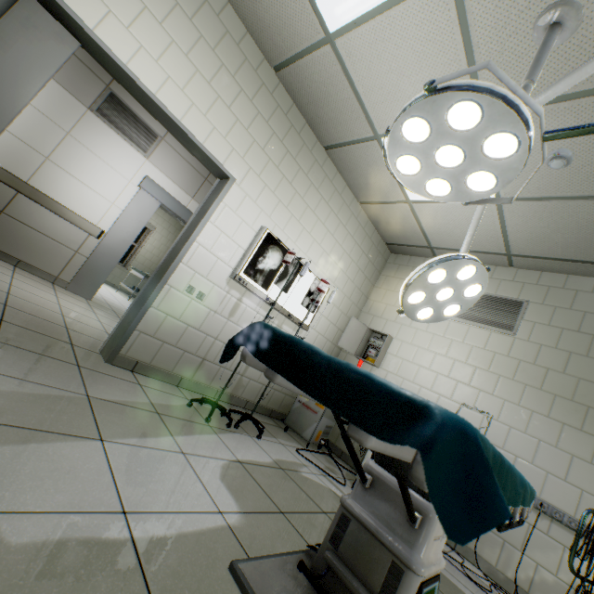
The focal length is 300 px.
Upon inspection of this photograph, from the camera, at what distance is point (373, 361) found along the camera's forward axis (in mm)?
4445

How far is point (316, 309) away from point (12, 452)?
10.9ft

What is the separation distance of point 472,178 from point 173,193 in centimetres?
552

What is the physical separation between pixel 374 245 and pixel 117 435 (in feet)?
14.0

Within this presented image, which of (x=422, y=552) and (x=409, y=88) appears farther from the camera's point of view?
(x=409, y=88)

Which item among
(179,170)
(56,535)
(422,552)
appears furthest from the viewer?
(179,170)

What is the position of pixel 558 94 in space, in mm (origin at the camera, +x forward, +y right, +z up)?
(1403, 1234, 958)

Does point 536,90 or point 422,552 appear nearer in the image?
point 422,552

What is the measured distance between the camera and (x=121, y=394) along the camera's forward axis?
2166 mm

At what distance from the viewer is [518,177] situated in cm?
276

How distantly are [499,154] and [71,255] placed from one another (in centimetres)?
583

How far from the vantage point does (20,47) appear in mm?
2074

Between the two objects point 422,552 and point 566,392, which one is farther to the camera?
point 566,392

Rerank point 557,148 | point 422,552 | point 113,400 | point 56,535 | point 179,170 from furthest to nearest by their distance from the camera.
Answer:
point 179,170 → point 557,148 → point 113,400 → point 422,552 → point 56,535

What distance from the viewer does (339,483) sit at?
2902mm

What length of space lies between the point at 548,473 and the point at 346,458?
2.14 metres

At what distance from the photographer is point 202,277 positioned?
10.1ft

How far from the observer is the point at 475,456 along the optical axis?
52 cm

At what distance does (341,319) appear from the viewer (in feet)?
15.5

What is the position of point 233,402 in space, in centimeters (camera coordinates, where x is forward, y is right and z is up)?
(364, -78, -129)

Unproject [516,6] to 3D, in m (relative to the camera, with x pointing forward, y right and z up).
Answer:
(1.78, 1.32, 1.75)

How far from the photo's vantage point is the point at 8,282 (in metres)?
3.40

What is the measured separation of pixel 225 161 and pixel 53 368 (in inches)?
88.9
